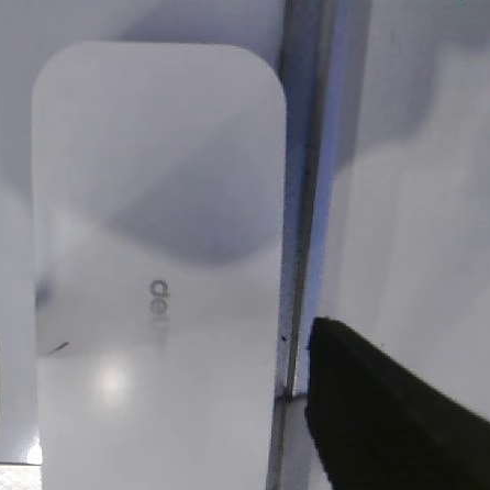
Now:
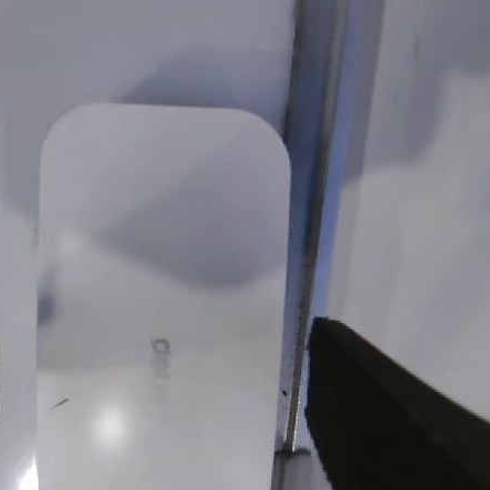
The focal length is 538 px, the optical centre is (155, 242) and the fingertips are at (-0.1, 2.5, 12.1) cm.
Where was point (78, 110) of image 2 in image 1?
[72, 53]
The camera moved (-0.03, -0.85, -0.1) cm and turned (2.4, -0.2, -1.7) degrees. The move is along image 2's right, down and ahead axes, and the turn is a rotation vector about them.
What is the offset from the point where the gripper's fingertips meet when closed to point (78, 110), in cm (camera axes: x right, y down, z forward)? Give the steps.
Match in image 1: (72, 53)
Lens distortion: small
With the camera's turn undone = (72, 53) rotated by (-2.4, 0.2, 1.7) degrees = (80, 76)
Parallax in y = 76 - 110 = -34 px
Pixels from centre = 76 - 242 = -166 px
Depth = (focal length * move down - pixels from centre * move ahead) / parallax = (538 * (-0.85) - (-166) * (-0.1)) / (-34) = (-457.3 - 16.6) / (-34) = -473.9 / (-34) = 13.9 cm
Right of the camera = (x - centre x) * depth / focal length = (78 - 155) * 13.9 / 538 = -2.0 cm
Down from the camera = (y - centre y) * depth / focal length = (110 - 242) * 13.9 / 538 = -3.4 cm
Offset = (right, down, depth) - fingertips = (-2.0, -3.4, 13.9) - (-0.1, 2.5, 12.1) = (-1.9, -5.9, 1.8) cm
Is that point where the fingertips would close? no
